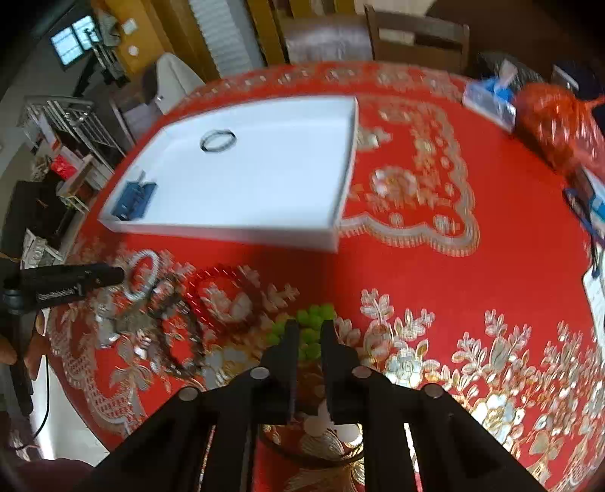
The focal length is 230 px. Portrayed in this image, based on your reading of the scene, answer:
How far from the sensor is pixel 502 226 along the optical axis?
0.542 ft

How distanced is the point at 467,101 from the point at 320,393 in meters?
0.472

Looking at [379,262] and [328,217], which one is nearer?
[379,262]

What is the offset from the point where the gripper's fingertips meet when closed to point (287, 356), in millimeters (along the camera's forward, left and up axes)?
(-42, 8, 2)

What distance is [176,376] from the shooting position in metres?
0.160

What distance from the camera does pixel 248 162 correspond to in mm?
249

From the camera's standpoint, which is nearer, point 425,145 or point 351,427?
point 351,427

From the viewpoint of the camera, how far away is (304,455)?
0.403 ft

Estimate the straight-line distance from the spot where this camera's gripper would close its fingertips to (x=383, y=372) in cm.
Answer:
6.2

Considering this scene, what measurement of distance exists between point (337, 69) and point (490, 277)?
0.504m

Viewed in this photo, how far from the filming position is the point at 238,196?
226 mm

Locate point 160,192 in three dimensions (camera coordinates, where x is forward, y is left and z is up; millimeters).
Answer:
(265, 200, 106)

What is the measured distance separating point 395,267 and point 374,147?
0.149 m

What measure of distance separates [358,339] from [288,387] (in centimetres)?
9.2

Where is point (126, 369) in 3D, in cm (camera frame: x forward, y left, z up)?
(16.9, 18.2, -10.2)

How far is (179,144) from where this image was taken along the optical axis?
1.037ft

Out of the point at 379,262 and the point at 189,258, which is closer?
the point at 379,262

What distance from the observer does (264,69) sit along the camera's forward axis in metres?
0.450

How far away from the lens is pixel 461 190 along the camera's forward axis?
7.45 inches

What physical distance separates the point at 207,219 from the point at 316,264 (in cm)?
12.6

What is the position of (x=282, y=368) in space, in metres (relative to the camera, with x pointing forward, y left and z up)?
(0.080, 0.008, -0.036)

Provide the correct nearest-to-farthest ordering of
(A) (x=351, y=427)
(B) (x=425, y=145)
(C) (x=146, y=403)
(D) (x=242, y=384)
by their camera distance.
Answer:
(D) (x=242, y=384) < (A) (x=351, y=427) < (C) (x=146, y=403) < (B) (x=425, y=145)

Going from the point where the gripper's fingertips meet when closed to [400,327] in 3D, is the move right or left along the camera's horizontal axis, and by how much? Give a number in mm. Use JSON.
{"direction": "right", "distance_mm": 66}

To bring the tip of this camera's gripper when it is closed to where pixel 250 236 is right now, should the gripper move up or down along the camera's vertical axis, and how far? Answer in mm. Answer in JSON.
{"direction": "up", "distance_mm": 63}

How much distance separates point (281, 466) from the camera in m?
0.121

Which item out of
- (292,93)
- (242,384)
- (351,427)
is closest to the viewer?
(242,384)

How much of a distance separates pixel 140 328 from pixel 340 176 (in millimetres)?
250
